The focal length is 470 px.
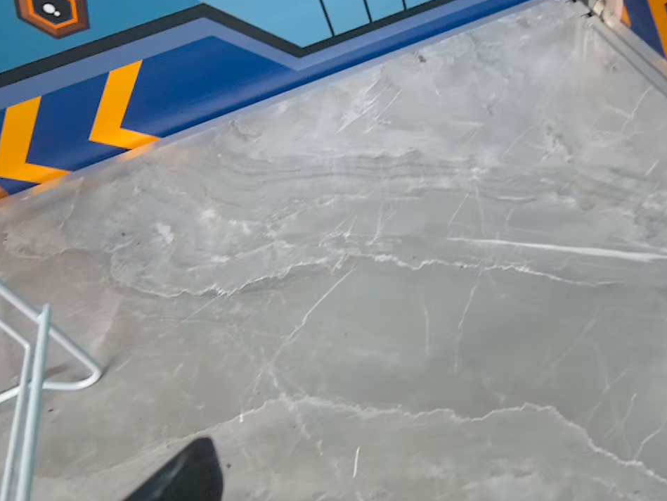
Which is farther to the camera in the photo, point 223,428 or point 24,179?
point 24,179

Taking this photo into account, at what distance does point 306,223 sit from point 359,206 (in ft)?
0.125

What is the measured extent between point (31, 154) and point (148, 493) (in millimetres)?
475

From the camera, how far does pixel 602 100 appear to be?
1.020 feet

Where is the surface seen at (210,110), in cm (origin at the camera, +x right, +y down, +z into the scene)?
(-11.0, -12.7, 48.2)

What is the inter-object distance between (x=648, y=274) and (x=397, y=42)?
12.74 inches

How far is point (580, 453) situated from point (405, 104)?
0.270m

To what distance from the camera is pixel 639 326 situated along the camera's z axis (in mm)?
226

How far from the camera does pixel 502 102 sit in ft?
1.131

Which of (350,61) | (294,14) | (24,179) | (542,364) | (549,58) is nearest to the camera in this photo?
(542,364)

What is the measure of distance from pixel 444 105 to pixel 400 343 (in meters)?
0.189

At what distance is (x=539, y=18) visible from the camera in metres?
0.384

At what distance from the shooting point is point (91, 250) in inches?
16.01

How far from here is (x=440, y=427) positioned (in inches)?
9.57

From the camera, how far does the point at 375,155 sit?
0.361 m

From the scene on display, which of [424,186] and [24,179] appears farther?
[24,179]

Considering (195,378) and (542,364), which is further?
(195,378)

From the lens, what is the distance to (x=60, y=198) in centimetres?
45.6

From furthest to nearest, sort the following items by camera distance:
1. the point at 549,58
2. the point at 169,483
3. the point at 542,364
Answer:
the point at 549,58, the point at 542,364, the point at 169,483

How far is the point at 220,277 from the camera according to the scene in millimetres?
348

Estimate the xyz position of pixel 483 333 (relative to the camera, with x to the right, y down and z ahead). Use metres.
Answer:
(0.085, 0.044, 0.258)

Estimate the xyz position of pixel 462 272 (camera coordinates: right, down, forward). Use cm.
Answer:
(8.0, 1.3, 28.2)

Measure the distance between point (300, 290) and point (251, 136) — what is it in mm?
160
